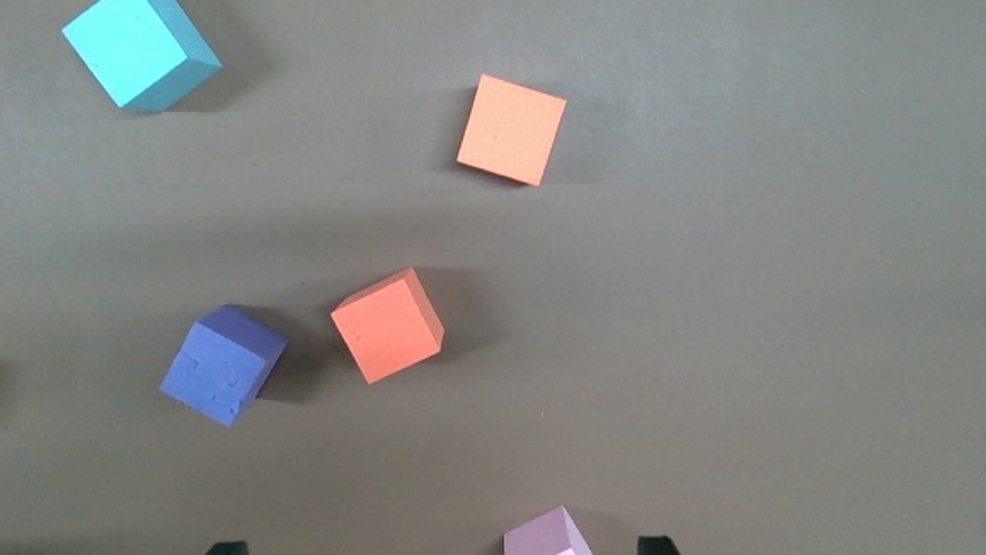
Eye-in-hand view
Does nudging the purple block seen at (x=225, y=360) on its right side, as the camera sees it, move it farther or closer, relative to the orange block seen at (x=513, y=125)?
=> farther
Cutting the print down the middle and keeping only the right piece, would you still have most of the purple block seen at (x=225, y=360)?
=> no
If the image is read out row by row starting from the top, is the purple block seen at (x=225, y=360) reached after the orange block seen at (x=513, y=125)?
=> yes
